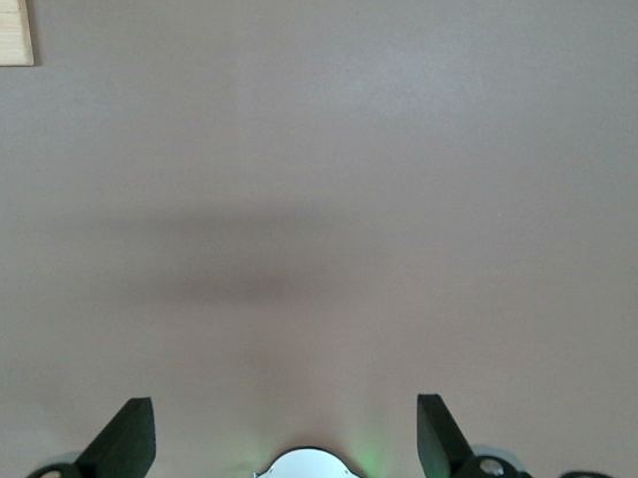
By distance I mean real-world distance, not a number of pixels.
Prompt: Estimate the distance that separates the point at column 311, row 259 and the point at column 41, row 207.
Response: 41.3 centimeters

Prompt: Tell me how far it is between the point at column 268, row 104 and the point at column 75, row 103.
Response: 27.4 centimeters

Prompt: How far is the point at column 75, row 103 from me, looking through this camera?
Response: 62.4 centimeters

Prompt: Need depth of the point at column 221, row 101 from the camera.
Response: 61.6 centimeters

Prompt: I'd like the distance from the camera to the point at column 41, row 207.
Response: 66.3 centimeters

